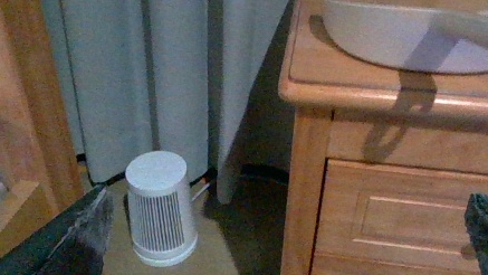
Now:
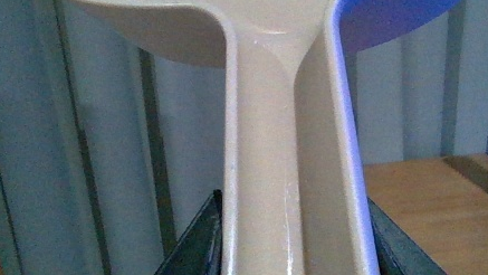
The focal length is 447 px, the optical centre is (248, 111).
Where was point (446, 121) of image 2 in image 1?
out of view
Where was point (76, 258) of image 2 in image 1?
[120, 38]
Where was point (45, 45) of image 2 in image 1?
out of view
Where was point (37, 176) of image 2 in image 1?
out of view
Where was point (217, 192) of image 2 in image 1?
on the gripper
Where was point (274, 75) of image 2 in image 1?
out of view
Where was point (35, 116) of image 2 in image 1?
out of view
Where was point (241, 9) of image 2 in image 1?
out of view
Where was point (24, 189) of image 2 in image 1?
out of view
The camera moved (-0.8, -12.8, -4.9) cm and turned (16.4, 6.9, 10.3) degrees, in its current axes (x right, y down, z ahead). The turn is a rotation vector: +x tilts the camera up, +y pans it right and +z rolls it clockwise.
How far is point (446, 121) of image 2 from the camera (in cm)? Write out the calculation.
Match in image 1: out of view, so can't triangulate
Estimated depth ≈ 85.2 cm
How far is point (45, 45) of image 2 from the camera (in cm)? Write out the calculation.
Match in image 1: out of view, so can't triangulate
Estimated depth ≈ 74.3 cm
